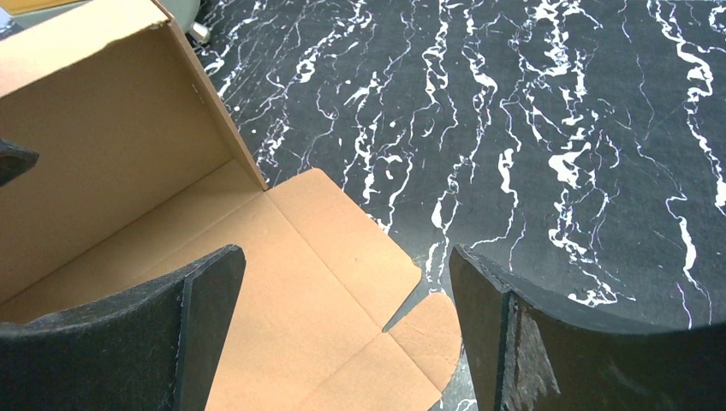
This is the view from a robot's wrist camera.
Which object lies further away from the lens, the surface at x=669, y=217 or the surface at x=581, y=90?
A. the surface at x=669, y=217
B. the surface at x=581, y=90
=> B.
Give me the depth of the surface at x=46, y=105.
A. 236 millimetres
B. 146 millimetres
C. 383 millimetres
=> A.
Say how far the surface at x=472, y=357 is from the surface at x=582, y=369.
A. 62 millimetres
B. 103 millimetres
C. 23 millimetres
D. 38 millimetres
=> A.
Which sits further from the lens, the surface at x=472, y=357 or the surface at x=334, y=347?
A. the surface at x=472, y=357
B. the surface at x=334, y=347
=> B.
